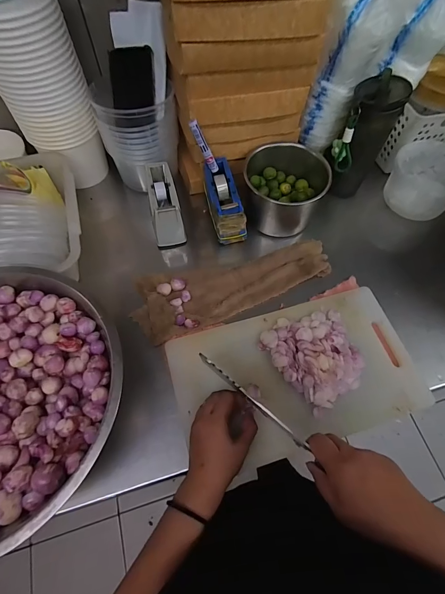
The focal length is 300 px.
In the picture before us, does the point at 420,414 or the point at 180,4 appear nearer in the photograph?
the point at 180,4

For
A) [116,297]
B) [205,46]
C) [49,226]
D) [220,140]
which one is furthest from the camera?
[116,297]

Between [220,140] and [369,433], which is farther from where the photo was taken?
[369,433]

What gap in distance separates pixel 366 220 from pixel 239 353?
47.9 centimetres

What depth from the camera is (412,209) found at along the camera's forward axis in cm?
61.6

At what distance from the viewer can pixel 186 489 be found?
1.181ft

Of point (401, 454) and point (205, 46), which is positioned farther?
point (401, 454)

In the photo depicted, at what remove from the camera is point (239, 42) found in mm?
418

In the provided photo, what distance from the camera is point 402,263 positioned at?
2.278ft

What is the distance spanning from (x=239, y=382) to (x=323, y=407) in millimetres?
128

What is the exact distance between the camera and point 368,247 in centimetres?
73.7

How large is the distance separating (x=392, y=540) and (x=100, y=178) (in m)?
0.707

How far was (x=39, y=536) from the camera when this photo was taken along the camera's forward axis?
1.123 meters

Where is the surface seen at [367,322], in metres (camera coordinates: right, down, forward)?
(0.243, 0.042, 0.510)

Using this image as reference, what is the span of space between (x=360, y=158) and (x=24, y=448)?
0.717 metres

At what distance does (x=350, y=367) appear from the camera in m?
0.453

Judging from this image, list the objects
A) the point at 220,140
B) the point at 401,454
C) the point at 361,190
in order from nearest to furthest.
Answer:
the point at 220,140 < the point at 361,190 < the point at 401,454

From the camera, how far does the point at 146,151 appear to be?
0.573 metres

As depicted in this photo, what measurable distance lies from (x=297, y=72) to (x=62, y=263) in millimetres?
475

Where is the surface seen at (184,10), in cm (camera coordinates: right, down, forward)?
(-4.7, -35.2, 37.5)

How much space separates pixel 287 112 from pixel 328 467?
54.8 centimetres

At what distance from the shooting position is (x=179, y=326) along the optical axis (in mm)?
508

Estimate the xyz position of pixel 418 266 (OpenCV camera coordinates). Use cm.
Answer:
(43.5, -6.7, 67.7)
